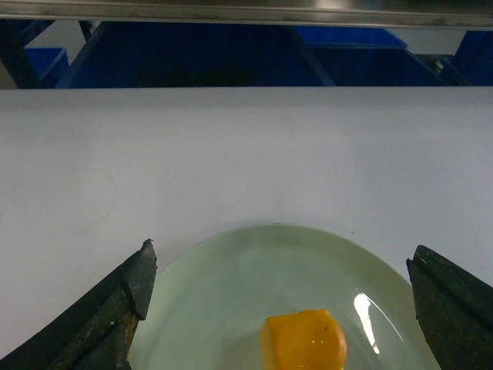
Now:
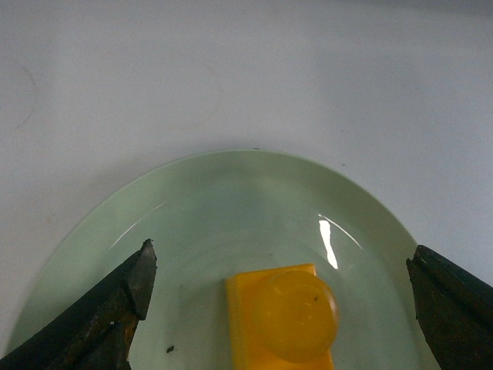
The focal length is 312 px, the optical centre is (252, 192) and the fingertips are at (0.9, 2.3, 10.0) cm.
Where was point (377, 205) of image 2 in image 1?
[381, 264]
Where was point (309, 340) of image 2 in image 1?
[322, 360]
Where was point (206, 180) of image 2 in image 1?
[239, 251]
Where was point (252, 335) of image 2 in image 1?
[280, 361]
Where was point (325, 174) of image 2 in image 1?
[334, 240]
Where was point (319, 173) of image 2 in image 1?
[329, 240]
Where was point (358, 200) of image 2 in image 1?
[365, 261]
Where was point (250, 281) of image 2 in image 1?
[277, 323]
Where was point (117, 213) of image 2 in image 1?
[173, 280]
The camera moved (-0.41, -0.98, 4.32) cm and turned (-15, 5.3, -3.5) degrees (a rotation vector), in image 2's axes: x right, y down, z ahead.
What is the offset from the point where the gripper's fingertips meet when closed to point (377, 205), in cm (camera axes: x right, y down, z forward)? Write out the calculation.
Match in image 1: (381, 264)
Lens distortion: small
Corrected for the turn = (381, 264) rotated by (15, -5.3, 3.5) degrees = (343, 187)
Parallax in x = 343 - 377 = -34 px
Pixels from centre = 343 - 252 = 91 px
Depth = (focal length · move right - pixels from centre · move ahead) / parallax = (312 · (-0.41) - 91 · 4.32) / (-34) = (-127.92 - 393.12) / (-34) = -521.04 / (-34) = 15.3 cm
Right of the camera = (x - centre x) · depth / focal length = (377 - 252) · 15.3 / 312 = 6.1 cm
Down from the camera = (y - centre y) · depth / focal length = (205 - 192) · 15.3 / 312 = 0.6 cm
Offset = (right, down, depth) - fingertips = (6.1, 0.6, 15.3) - (0.9, 2.3, 10.0) = (5.2, -1.7, 5.3) cm
Between the fingers? no
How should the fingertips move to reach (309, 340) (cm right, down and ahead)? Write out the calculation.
Match in image 1: (322, 360)
Lens distortion: small
Corrected for the turn = (322, 360) rotated by (15, -5.3, 3.5) degrees = (280, 267)
Parallax in y = 267 - 340 = -73 px
Pixels from centre = 267 - 192 = 75 px
Depth = (focal length · move down - pixels from centre · move ahead) / parallax = (312 · (-0.98) - 75 · 4.32) / (-73) = (-305.76 - 324) / (-73) = -629.76 / (-73) = 8.6 cm
Right of the camera = (x - centre x) · depth / focal length = (309 - 252) · 8.6 / 312 = 1.6 cm
Down from the camera = (y - centre y) · depth / focal length = (340 - 192) · 8.6 / 312 = 4.1 cm
Offset = (right, down, depth) - fingertips = (1.6, 4.1, 8.6) - (0.9, 2.3, 10.0) = (0.7, 1.8, -1.4) cm
Between the fingers? yes
